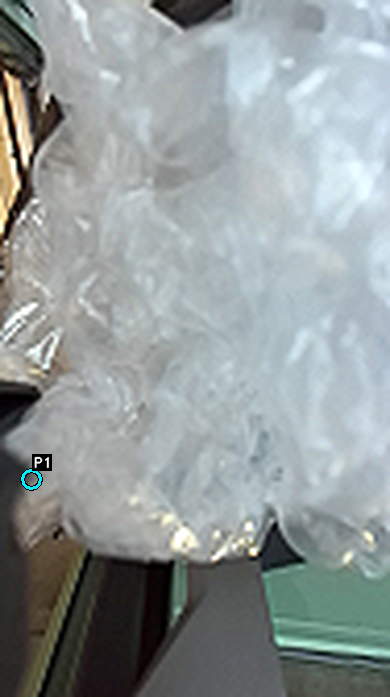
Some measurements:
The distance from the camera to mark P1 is 12.0 centimetres.
